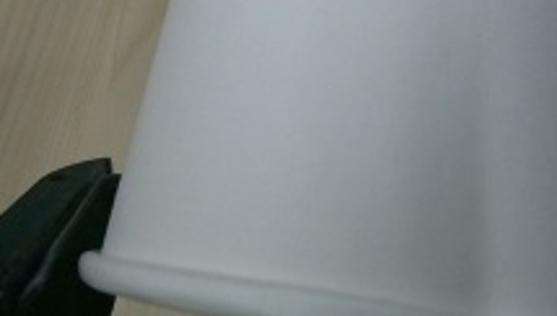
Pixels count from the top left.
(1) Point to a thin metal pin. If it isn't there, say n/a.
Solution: n/a
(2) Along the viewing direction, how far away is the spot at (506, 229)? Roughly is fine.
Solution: 62 mm.
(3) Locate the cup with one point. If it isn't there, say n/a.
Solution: (366, 97)
